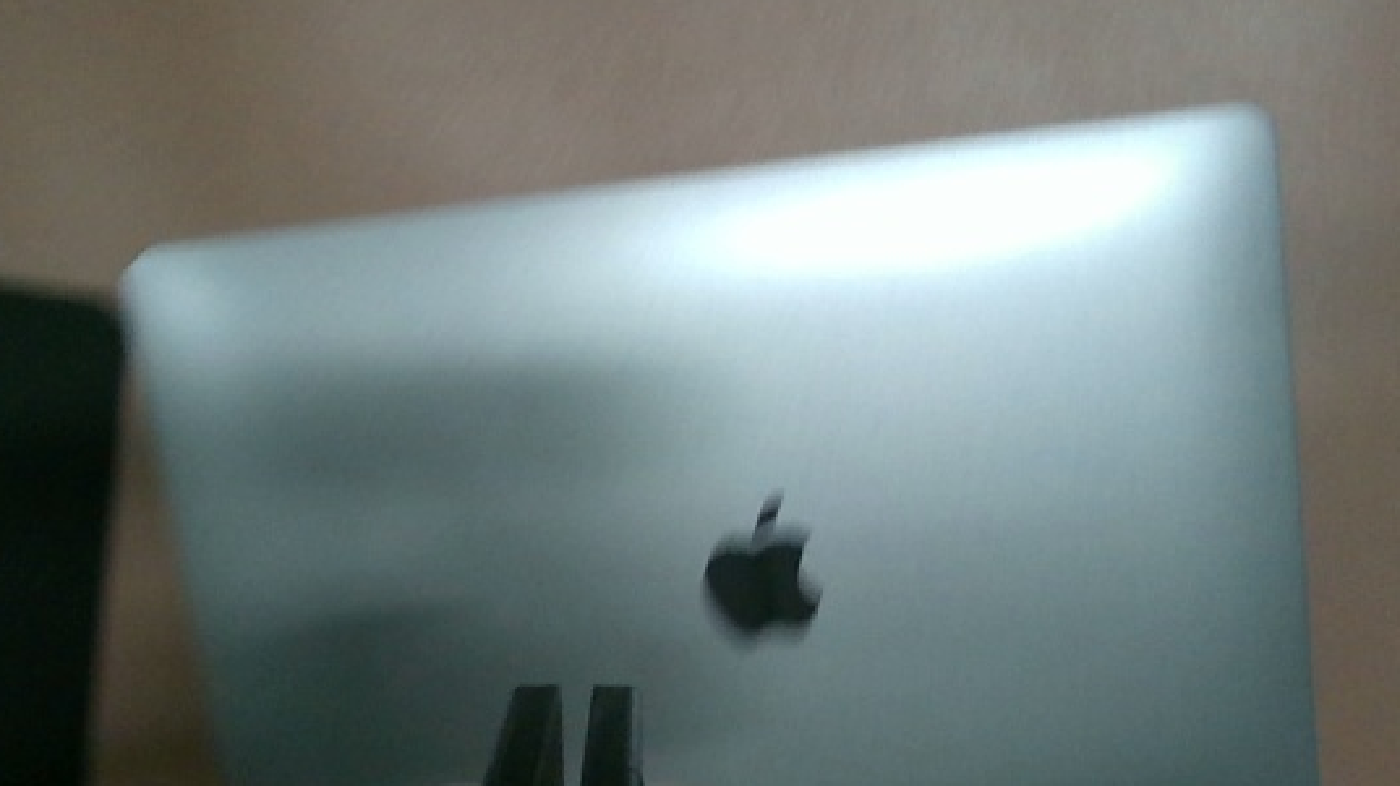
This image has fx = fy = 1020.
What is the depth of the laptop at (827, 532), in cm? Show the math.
Real size: about 30.1 cm
Edges: (195, 611), (1294, 475)
Size in the image = sqrt((1294 - 195)^2 + (611 - 475)^2) = 1107 px
Distance from the camera = focal length * real size / size in the image = 1020 * 30.1 / 1107 = 27.7 cm
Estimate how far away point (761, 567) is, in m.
0.272
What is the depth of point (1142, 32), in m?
0.268
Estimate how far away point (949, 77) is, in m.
0.268
